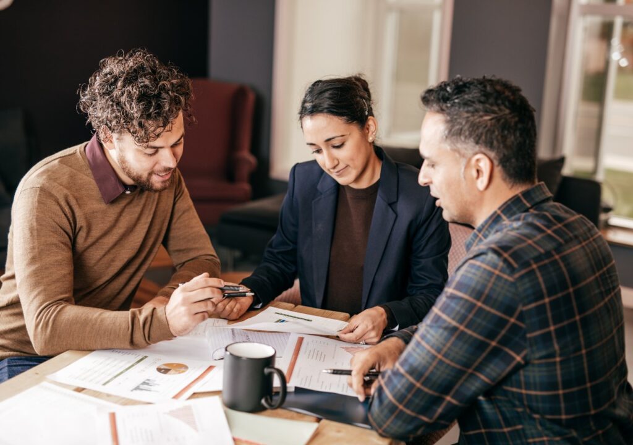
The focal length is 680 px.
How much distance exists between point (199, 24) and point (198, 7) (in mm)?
148

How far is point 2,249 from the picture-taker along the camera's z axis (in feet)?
13.1

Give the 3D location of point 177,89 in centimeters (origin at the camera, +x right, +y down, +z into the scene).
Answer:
(-38, -36, 185)

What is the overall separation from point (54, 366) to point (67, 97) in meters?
4.50

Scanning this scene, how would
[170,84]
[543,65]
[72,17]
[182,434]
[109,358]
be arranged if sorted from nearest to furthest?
[182,434]
[109,358]
[170,84]
[543,65]
[72,17]

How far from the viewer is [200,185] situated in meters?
5.05

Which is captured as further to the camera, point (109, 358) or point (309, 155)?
point (309, 155)

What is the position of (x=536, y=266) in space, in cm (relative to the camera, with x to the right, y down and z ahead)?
(37, 7, 116)

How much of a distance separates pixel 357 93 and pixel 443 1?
2.93 meters

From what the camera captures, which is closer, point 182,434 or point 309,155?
point 182,434

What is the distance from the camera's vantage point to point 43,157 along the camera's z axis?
17.3 ft

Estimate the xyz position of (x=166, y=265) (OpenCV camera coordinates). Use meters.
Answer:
(-1.06, 0.30, 4.78)

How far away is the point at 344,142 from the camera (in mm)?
1986

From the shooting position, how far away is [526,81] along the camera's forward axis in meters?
4.42

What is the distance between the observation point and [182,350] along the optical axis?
1536mm

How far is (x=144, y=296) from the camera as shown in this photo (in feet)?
13.5

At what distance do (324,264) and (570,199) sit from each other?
2066 millimetres

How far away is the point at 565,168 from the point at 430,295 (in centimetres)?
309

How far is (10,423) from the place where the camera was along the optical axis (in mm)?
1189

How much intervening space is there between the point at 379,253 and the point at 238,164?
3384 millimetres

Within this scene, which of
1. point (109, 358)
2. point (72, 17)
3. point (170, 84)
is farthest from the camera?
point (72, 17)

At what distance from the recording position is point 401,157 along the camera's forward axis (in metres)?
3.65

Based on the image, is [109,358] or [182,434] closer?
[182,434]
